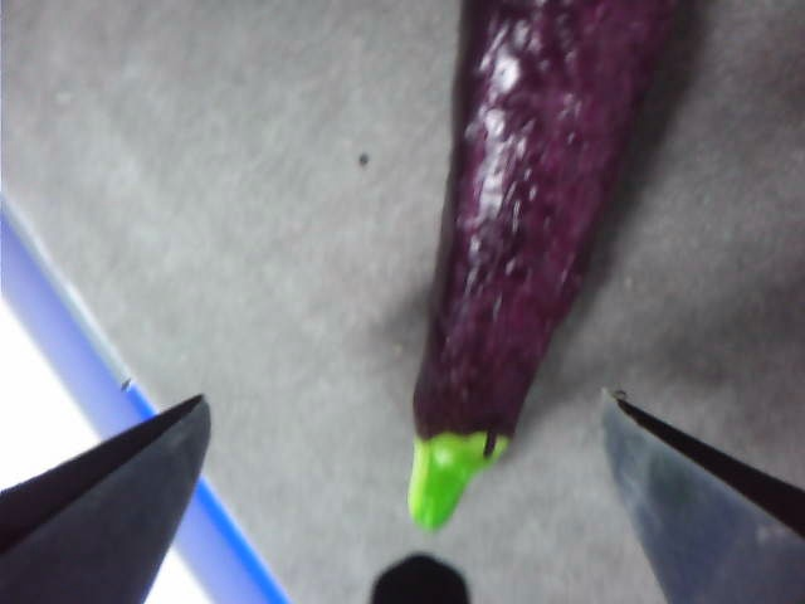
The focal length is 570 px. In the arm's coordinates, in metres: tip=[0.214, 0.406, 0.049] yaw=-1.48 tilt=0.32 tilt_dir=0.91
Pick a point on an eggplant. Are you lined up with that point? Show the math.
Eggplant: pixel (555, 72)
Spot straight below the gripper: (421, 396)
Error right in the picture ≈ 0.029 m
Error up in the picture ≈ 0.075 m
Picture right, in the arm's axes = (cos(yaw), sin(yaw)) = (cos(-1.48), sin(-1.48)) = (0.091, -0.996)
Picture up, in the arm's axes = (-sin(yaw), cos(yaw)) = (0.996, 0.091)
Move = error right × picture right + error up × picture up = 0.029 × (0.091, -0.996) + 0.075 × (0.996, 0.091) = (0.077, -0.022) m
Goal = tip + move = (0.214, 0.406) + (0.077, -0.022) = (0.291, 0.384) m
Length of the move = √(0.077² + (-0.022)²) = 0.080 m
Lined up (within 0.02 m)? 0.080 ≥ 0.02, so no
